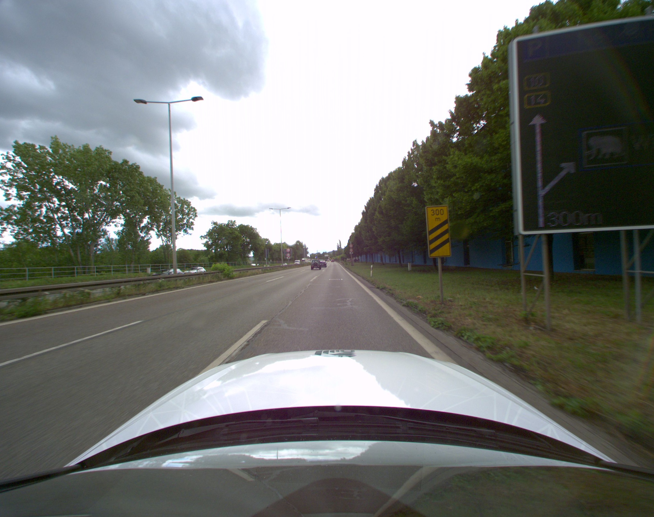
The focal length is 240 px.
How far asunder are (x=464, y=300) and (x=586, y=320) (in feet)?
9.23

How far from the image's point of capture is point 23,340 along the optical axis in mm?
4883

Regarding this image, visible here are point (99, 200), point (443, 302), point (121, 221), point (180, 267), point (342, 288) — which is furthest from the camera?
point (180, 267)

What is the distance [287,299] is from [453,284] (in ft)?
26.5

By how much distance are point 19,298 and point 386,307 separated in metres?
11.1

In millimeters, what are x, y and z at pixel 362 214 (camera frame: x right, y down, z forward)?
(4957, -6705, 38771)

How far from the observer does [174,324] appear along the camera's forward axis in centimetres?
592

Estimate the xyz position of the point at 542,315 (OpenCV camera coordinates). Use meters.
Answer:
(4.73, 1.30, 5.49)

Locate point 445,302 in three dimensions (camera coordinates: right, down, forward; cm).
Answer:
(351, 137, 754)

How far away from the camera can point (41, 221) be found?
1172 inches

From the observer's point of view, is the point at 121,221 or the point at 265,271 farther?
the point at 121,221

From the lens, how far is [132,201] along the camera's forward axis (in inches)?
1387

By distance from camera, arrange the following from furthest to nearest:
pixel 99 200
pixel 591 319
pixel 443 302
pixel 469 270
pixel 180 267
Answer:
pixel 180 267 → pixel 99 200 → pixel 469 270 → pixel 443 302 → pixel 591 319

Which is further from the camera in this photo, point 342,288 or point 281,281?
point 281,281

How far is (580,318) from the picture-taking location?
510cm

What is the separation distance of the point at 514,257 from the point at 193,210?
51.4 meters

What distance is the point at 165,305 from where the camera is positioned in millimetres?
8683

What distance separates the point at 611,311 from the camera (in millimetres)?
5455

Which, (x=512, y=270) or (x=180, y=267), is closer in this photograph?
(x=512, y=270)

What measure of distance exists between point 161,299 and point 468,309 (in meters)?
11.1

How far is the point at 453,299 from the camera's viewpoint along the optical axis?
8.04 m

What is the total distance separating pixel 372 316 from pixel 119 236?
54.2m

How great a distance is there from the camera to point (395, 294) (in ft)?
33.7
